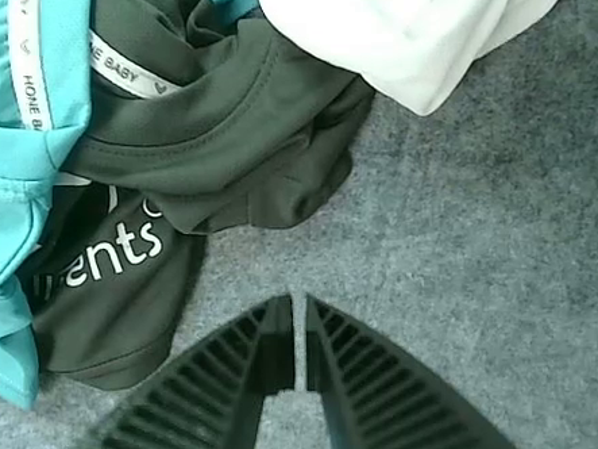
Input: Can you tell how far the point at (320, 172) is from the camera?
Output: 24.4 cm
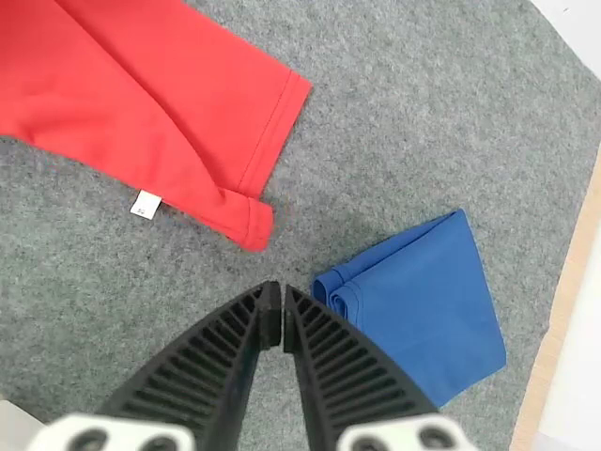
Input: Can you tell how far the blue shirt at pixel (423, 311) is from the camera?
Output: 36.8 cm
